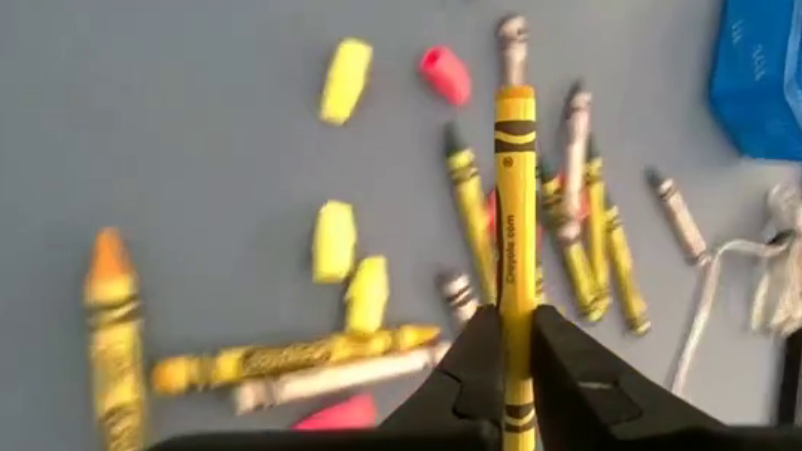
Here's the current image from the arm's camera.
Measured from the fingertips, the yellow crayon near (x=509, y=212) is 2.9 cm away.
